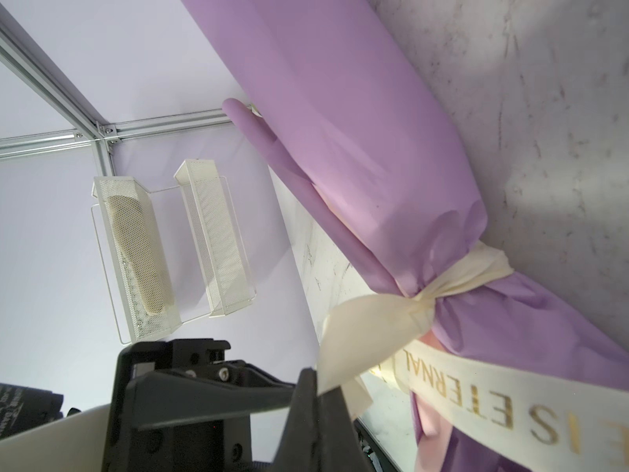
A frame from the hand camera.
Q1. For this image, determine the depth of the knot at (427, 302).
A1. I'd estimate 12.2cm.

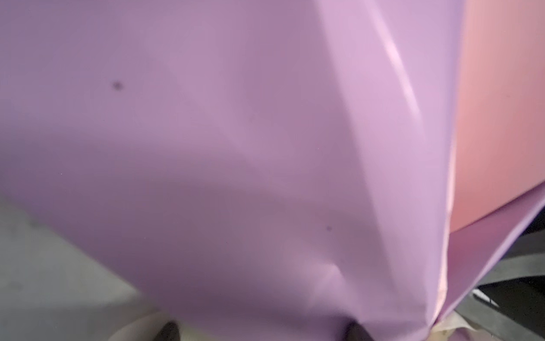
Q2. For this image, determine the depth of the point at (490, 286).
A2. I'd estimate 12.5cm.

